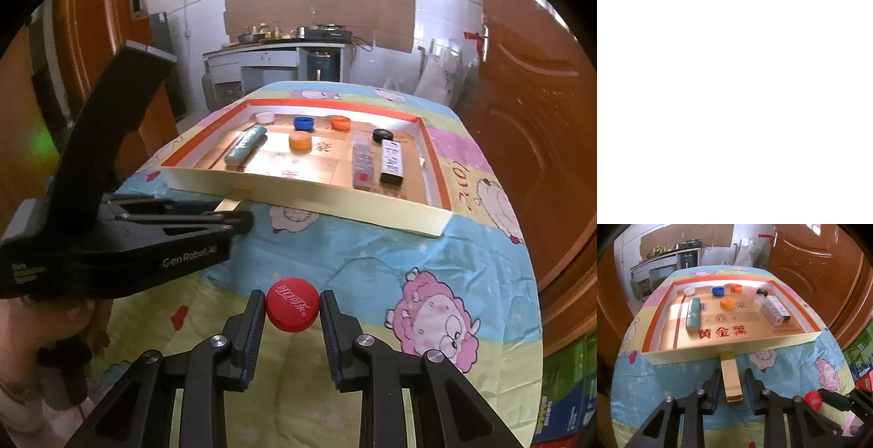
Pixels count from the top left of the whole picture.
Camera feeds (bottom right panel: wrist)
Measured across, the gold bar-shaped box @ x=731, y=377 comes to 1.8 cm.
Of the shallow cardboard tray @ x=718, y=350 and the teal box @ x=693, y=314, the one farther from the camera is the teal box.
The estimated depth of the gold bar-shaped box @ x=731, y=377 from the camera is 11.1 cm.
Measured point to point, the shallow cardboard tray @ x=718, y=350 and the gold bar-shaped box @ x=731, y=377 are 3.5 cm apart.
